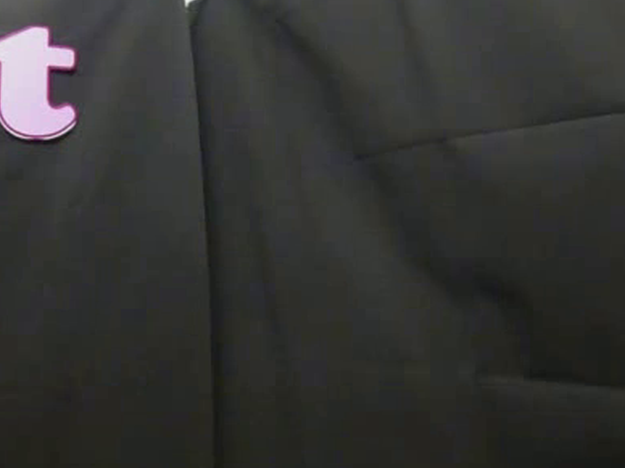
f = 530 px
Measured from the camera, the closer of the surface at (39, 188) and the surface at (242, 412) is the surface at (39, 188).
Along the optical axis, the surface at (305, 0) is offset behind the surface at (579, 256) by 39.9 cm.
Relative to the camera, the surface at (71, 227) sits at a depth of 96.5 cm.
The image puts the surface at (380, 73) at a depth of 87.6 cm.
In camera coordinates, the surface at (97, 163) has a depth of 102.3 cm.
